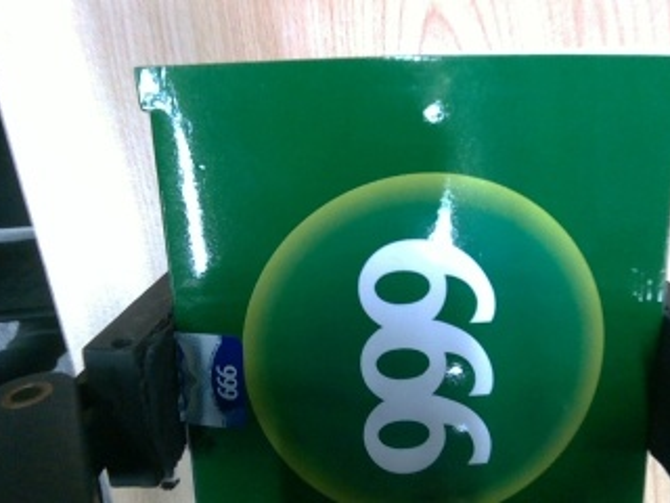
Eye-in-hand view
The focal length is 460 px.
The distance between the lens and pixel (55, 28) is 13.5cm.
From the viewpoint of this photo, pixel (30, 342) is 37.7cm away.
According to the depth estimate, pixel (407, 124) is 6.2cm from the camera.
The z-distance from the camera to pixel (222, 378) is 7.3cm.
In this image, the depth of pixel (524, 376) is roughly 6.8cm.
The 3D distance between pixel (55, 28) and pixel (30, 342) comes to 32.1cm.
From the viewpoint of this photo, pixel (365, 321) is 6.8cm away.
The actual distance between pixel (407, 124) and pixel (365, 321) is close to 2.9cm.
